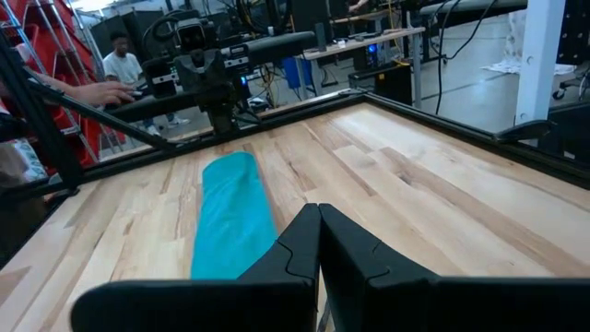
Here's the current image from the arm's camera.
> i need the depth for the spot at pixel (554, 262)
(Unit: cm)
25.9 centimetres.
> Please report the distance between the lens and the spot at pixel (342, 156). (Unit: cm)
53.2 centimetres.
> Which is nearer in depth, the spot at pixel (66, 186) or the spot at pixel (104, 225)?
The spot at pixel (104, 225).
